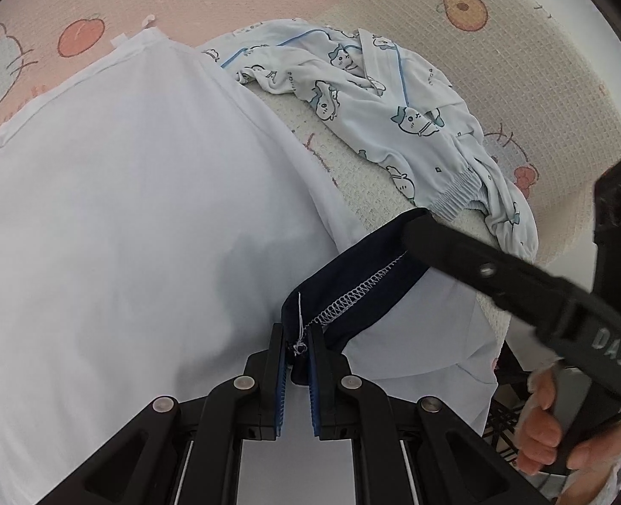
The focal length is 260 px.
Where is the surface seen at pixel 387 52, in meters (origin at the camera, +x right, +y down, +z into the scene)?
(0.073, -0.181, 0.180)

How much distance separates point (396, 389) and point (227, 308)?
10.1 cm

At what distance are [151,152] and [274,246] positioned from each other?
9.3 centimetres

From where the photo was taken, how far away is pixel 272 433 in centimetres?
6.2

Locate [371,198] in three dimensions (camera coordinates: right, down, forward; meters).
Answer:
(0.040, -0.035, 0.166)

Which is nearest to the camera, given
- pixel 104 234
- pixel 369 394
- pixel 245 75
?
pixel 369 394

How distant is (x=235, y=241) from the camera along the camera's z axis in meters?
0.126

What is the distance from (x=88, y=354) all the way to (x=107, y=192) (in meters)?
0.086

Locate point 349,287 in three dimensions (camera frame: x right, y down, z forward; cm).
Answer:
(1.8, 1.6, 11.9)

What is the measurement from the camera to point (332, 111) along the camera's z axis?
162mm

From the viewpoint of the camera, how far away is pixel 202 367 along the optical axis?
0.338 feet

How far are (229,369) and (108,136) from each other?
0.515ft

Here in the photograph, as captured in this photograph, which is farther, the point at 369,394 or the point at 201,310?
the point at 201,310

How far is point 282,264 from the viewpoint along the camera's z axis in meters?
0.131

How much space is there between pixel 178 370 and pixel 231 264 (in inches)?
2.24

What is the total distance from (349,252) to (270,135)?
87mm

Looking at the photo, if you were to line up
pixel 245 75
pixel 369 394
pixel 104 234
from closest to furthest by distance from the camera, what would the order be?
pixel 369 394 → pixel 104 234 → pixel 245 75

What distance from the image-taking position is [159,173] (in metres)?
0.124

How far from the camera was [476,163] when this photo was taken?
185mm

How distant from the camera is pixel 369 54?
7.08 inches

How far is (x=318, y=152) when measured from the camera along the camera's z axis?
0.525 feet

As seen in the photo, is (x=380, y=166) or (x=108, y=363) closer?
(x=108, y=363)

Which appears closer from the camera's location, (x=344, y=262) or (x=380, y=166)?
(x=344, y=262)
